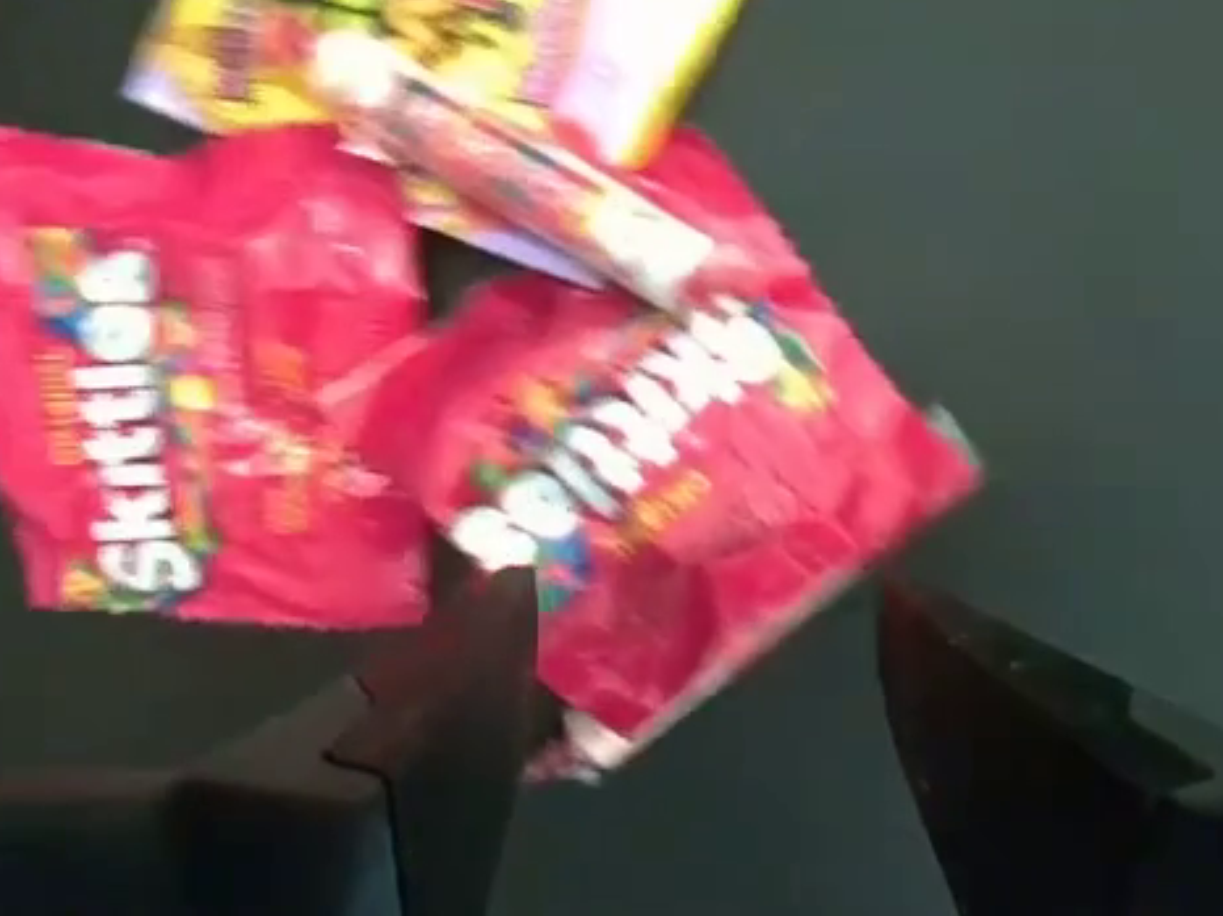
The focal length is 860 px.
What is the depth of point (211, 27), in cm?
13.0
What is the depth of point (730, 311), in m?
0.12
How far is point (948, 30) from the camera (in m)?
0.13
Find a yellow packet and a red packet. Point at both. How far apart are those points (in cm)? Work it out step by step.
Yellow packet: at (583, 56), depth ≈ 12.6 cm
Red packet: at (187, 284), depth ≈ 13.5 cm
Offset in the image plane ≈ 7.1 cm
Depth offset = 13.5 - 12.6 = 0.9 cm
Distance = √(offset in the image plane² + depth offset²) = √(7.1² + 0.9²) = 7.2 cm
